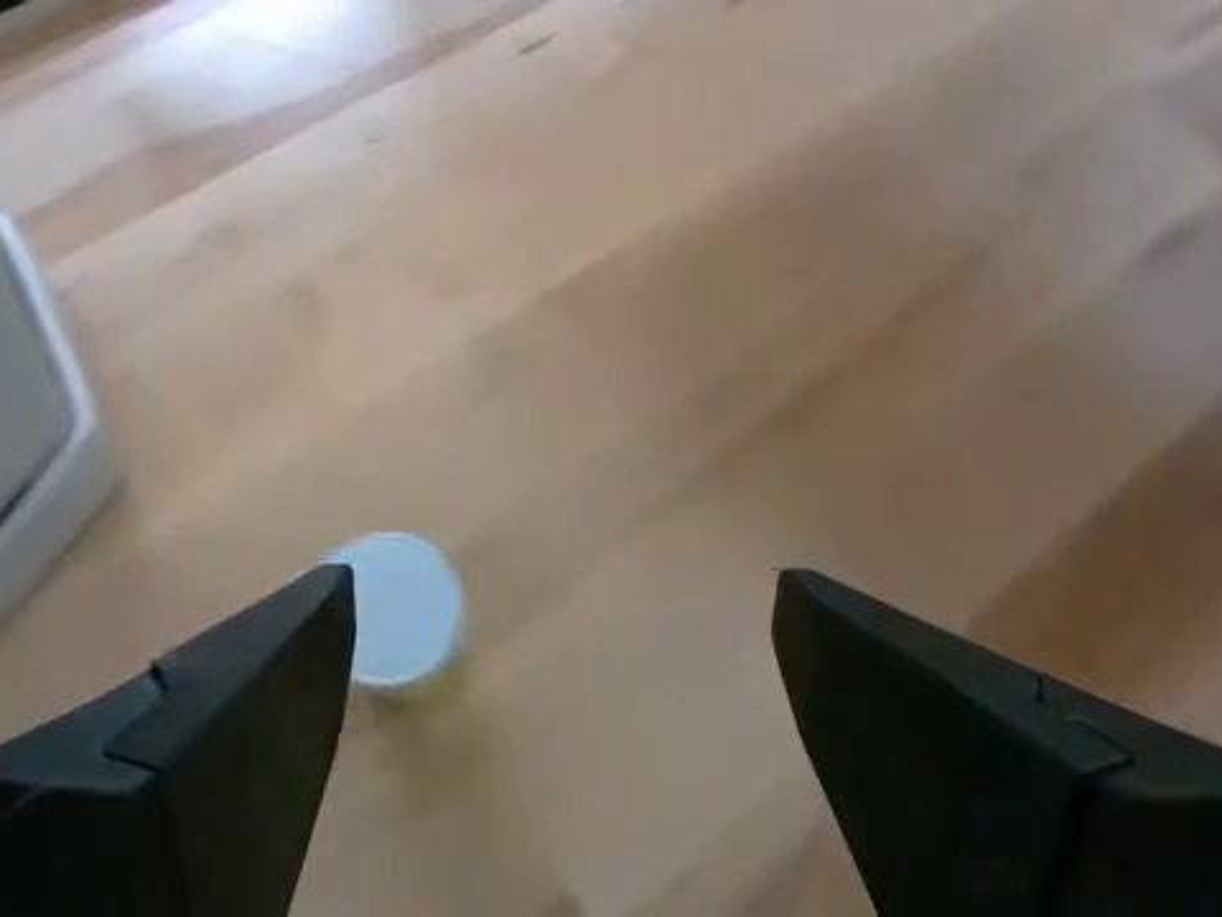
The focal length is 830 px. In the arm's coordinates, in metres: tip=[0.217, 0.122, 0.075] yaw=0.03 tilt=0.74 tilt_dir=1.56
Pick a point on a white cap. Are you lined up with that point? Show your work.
White cap: pixel (426, 625)
Spot straight below the gripper: (536, 694)
Error right in the picture: about -0.023 m
Error up in the picture: about 0.005 m
Picture right, in the arm's axes = (cos(yaw), sin(yaw)) = (cos(0.03), sin(0.03)) = (1.000, 0.030)
Picture up, in the arm's axes = (-sin(yaw), cos(yaw)) = (-0.030, 1.000)
Move = error right * picture right + error up * picture up = -0.023 * (1.000, 0.030) + 0.005 * (-0.030, 1.000) = (-0.023, 0.004) m
New position = tip + move = (0.217, 0.122) + (-0.023, 0.004) = (0.194, 0.126) m
Distance to move = sqrt((-0.023)^2 + 0.004^2) = 0.023 m
Lined up (within 0.02 m)? 0.023 >= 0.02, so no
